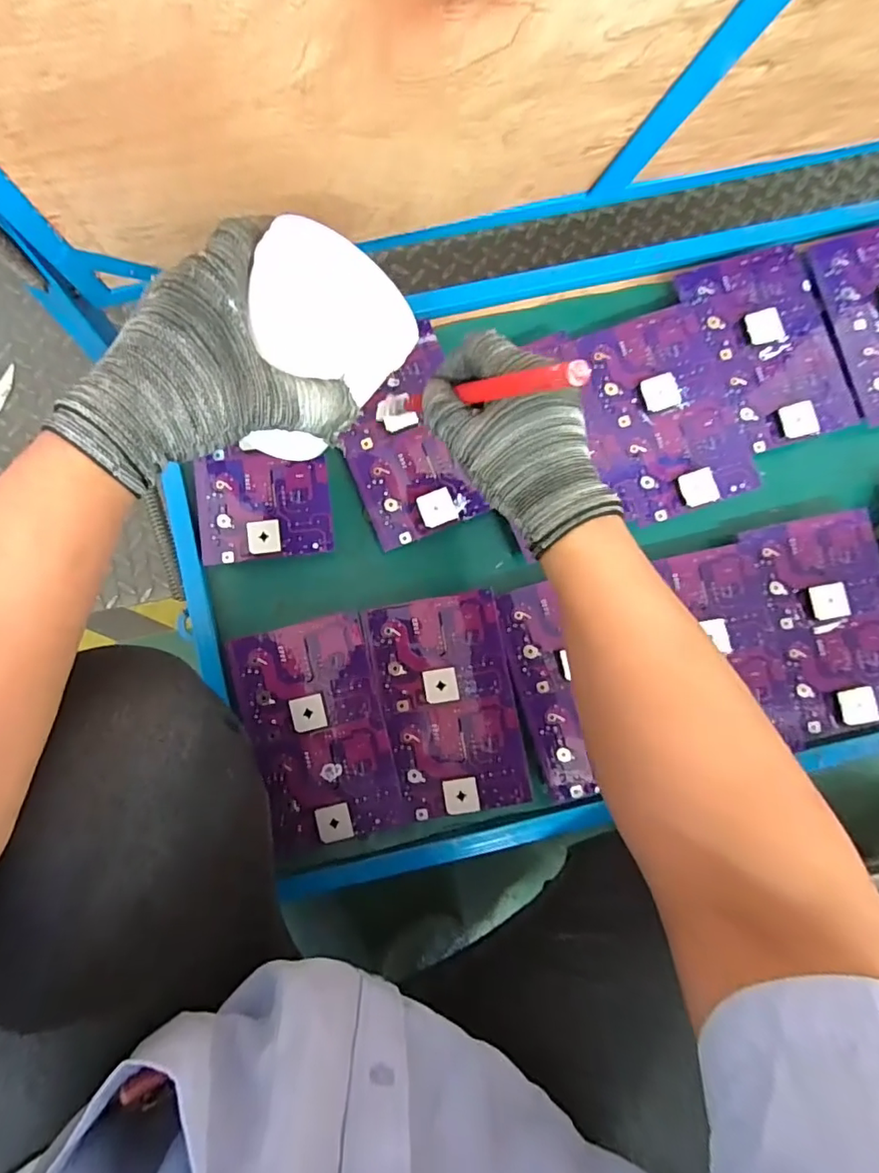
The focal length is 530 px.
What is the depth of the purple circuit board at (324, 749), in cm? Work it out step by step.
Edges: (289, 626), (343, 841)
True size: about 20.1 cm
Apparent size = sqrt((343 - 289)^2 + (841 - 626)^2) = 222 px
Distance from the camera = focal length * true size / apparent size = 530 * 20.1 / 222 = 48.0 cm
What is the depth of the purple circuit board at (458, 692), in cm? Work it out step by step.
Edges: (426, 599), (470, 814)
True size: about 20.1 cm
Apparent size = sqrt((470 - 426)^2 + (814 - 599)^2) = 219 px
Distance from the camera = focal length * true size / apparent size = 530 * 20.1 / 219 = 48.6 cm
